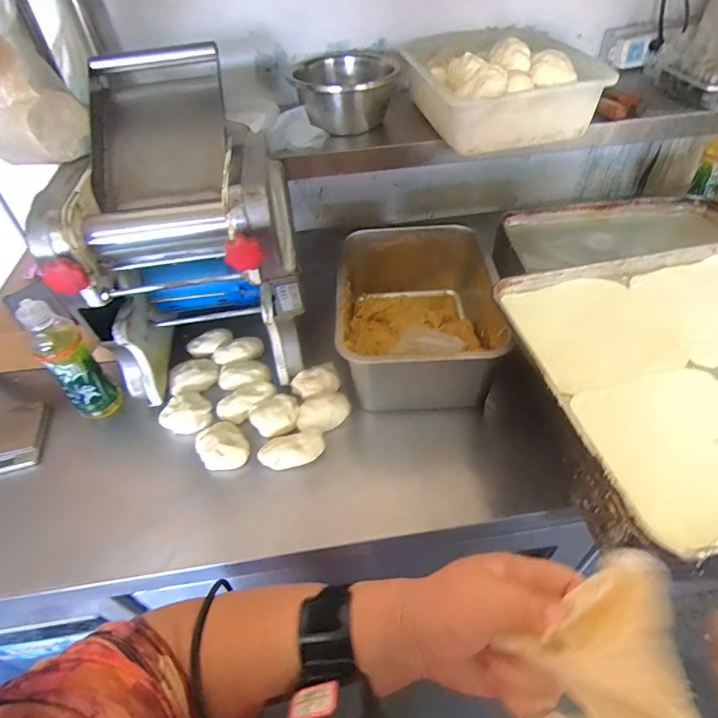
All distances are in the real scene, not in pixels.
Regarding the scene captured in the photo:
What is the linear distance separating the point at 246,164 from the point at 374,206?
61.8 cm

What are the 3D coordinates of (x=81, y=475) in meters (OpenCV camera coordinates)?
(-0.445, 0.186, 0.736)

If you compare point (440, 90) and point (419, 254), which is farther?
point (419, 254)

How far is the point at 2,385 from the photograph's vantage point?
0.875 m

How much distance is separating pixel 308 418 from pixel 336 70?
2.110 ft

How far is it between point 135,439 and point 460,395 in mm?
540

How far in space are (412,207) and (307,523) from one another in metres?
0.844

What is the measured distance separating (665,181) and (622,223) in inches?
20.56

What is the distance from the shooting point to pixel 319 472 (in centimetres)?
69.1

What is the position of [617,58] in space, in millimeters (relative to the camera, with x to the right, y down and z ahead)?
(538, -625, 954)

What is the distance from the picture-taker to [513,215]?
0.843 m

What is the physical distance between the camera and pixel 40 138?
603 millimetres

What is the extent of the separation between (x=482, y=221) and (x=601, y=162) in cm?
37.6

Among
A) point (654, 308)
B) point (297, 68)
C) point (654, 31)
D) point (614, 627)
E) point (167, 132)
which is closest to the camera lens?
point (614, 627)

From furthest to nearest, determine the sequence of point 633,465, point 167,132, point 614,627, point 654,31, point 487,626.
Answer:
point 654,31, point 167,132, point 633,465, point 487,626, point 614,627

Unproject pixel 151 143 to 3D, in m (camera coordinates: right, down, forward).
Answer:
(-0.319, -0.330, 0.705)

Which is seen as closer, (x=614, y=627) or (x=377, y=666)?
(x=614, y=627)

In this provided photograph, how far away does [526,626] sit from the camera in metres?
0.237

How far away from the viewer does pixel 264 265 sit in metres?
0.578

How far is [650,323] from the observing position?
61.8cm

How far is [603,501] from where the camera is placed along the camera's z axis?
0.540 metres

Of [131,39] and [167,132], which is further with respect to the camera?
[131,39]

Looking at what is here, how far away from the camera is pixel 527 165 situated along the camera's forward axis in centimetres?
115.0
